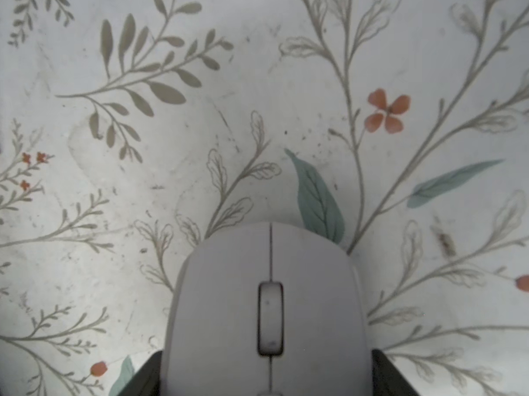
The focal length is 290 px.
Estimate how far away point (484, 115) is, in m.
0.091
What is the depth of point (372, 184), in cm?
9.8
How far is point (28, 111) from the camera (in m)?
0.114
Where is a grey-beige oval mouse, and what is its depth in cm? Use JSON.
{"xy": [267, 393], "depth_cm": 7.2}
